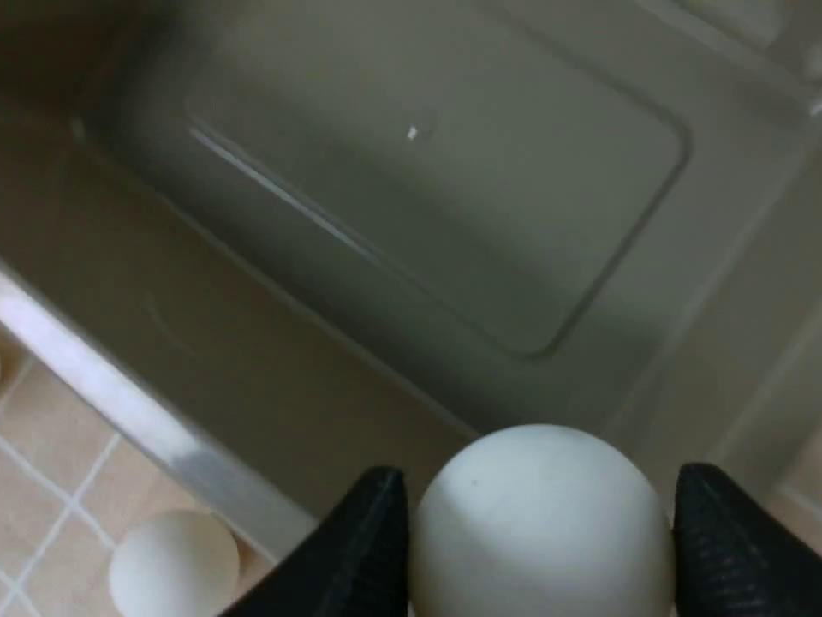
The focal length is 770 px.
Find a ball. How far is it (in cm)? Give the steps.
Position in the image: (541, 538)
Edge pixels: (414, 521), (667, 521)
Size in the image = 667 - 414 = 253 px
True size ~ 3.4 cm
Depth = focal length * true size / size in the image = 770 * 3.4 / 253 = 10.3 cm
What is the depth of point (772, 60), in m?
0.254
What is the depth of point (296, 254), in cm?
27.7
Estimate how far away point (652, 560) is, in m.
0.100
